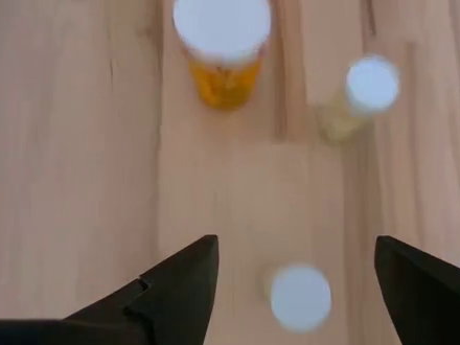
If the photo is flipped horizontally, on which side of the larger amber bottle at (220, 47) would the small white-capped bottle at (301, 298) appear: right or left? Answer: left
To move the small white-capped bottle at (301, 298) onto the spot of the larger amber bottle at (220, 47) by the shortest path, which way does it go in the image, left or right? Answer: left
